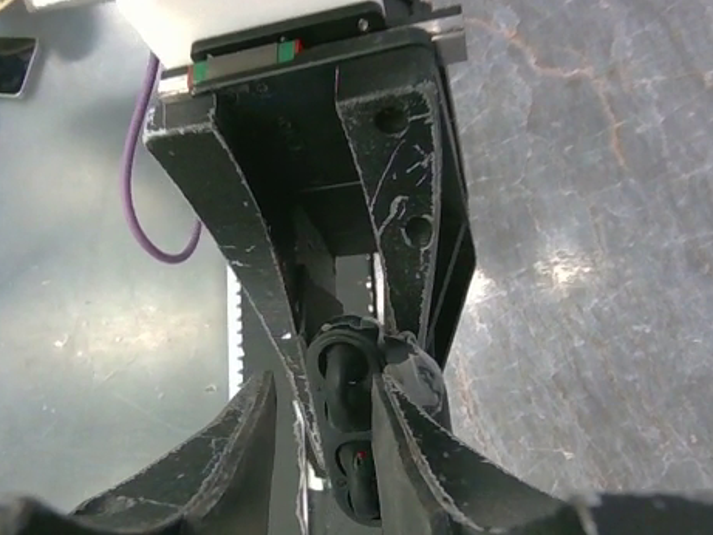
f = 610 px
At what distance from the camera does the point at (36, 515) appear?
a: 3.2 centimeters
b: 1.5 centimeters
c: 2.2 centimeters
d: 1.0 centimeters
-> a
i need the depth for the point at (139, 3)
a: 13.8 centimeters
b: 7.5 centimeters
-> a
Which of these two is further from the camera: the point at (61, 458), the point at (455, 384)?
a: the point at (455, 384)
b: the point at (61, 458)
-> b
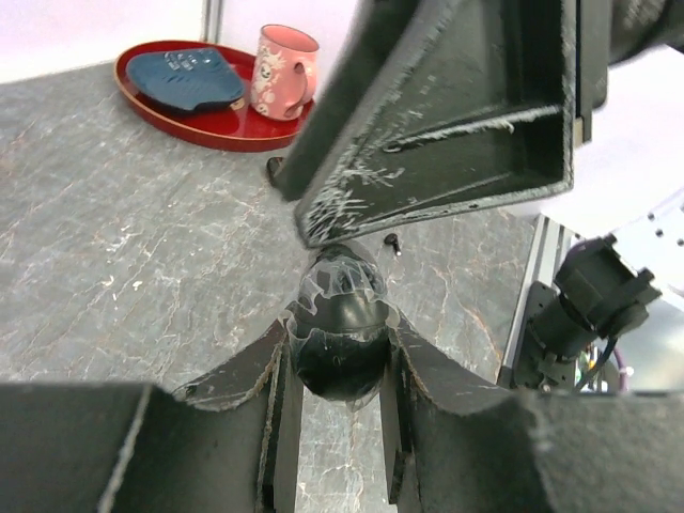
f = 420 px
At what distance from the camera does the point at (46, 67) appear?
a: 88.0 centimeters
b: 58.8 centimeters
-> b
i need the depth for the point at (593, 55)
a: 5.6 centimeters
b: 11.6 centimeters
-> b
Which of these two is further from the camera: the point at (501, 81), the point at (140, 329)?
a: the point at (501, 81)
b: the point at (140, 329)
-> b
